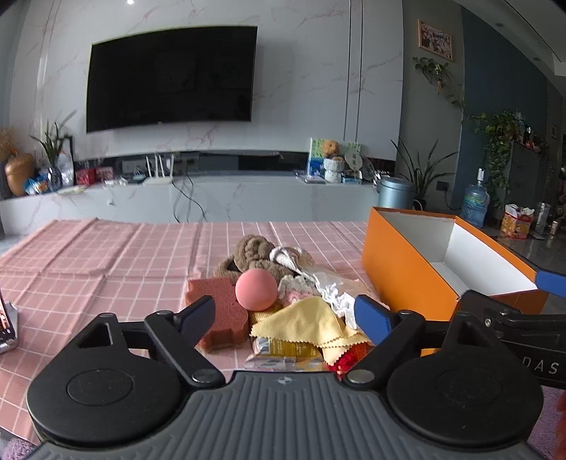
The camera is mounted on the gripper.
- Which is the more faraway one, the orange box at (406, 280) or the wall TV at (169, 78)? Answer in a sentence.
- Of the two, the orange box at (406, 280) and the wall TV at (169, 78), the farther is the wall TV.
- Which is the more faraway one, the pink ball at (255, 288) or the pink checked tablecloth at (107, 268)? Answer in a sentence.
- Of the two, the pink ball at (255, 288) and the pink checked tablecloth at (107, 268), the farther is the pink checked tablecloth.
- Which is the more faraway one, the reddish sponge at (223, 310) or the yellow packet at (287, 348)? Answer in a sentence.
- Of the two, the reddish sponge at (223, 310) and the yellow packet at (287, 348), the farther is the reddish sponge.
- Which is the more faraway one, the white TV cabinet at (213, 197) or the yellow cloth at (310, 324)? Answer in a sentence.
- Of the two, the white TV cabinet at (213, 197) and the yellow cloth at (310, 324), the farther is the white TV cabinet.
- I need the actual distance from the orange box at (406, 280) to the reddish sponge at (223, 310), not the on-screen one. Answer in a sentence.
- The distance separating the orange box at (406, 280) and the reddish sponge at (223, 310) is roughly 9.3 inches.
